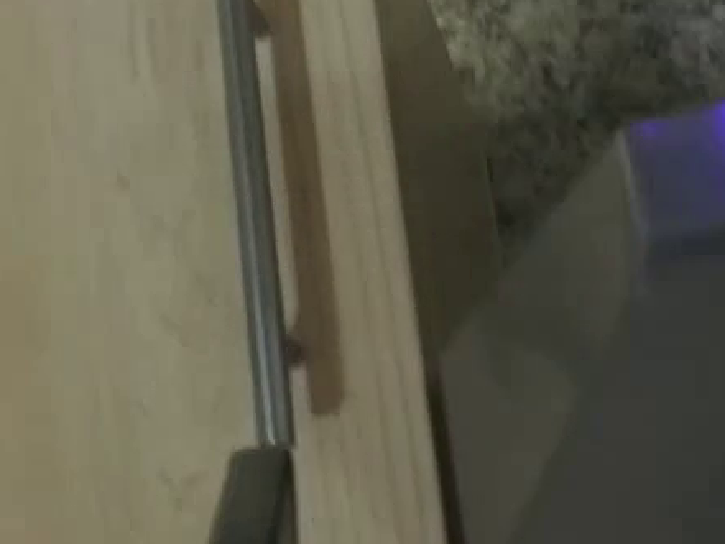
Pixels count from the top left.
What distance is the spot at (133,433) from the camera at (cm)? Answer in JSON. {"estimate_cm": 40.6}
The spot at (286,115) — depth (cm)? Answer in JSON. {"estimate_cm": 43.4}
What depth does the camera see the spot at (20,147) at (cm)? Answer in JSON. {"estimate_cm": 45.6}
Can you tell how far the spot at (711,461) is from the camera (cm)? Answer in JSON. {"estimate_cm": 28.9}
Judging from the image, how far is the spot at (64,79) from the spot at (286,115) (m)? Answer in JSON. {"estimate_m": 0.090}
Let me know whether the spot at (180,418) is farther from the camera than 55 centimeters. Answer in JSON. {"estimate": false}
